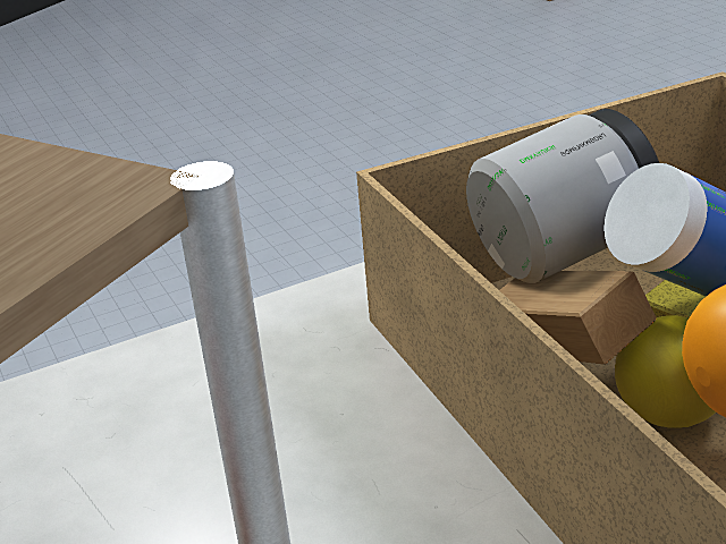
What is the depth value of the jar at [554, 192]?
Around 66.1 cm.
From the camera's point of view, which is nearer: the block at [585, 311] or the spot at pixel [475, 263]?
The block at [585, 311].
Estimate the distance from the camera to the spot at pixel [473, 307].
Around 62.0 cm.
Estimate how far from the lens the ball at [659, 376] is.
Around 63.2 cm.
Find the distance between the spot at pixel [98, 366] and the camera.
Around 77.3 cm.
How distant is the spot at pixel [488, 325] from the jar at [554, 192]?
Around 10.4 cm.
how much farther is the spot at pixel [102, 392] compared to the spot at pixel [488, 325]
Around 13.8 cm.
Estimate the camera's range to the spot at pixel [526, 511].
Around 62.1 cm.
